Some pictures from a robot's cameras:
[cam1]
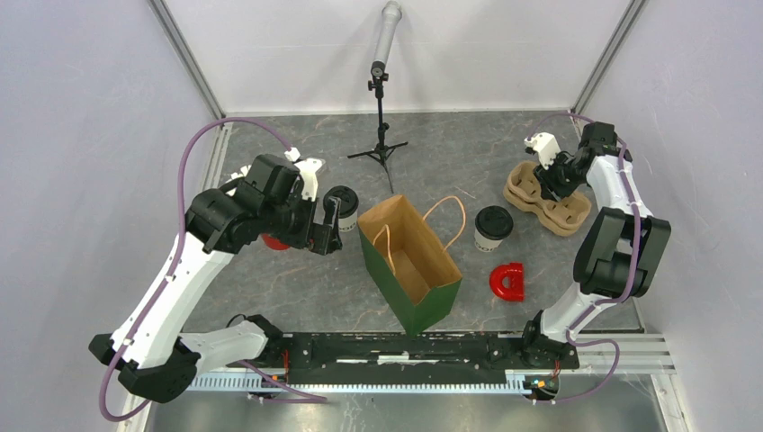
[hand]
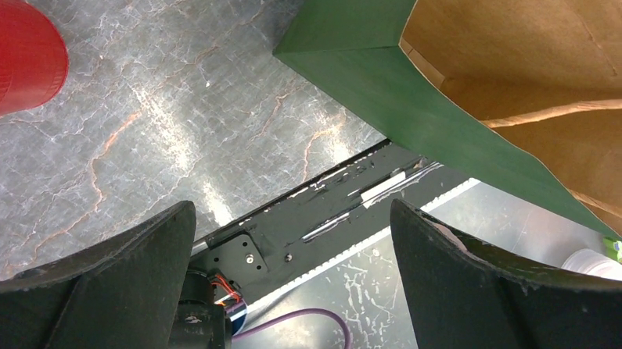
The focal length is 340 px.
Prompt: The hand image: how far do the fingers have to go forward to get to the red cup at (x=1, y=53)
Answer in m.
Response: 0.118

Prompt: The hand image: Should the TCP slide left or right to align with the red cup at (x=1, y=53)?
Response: left

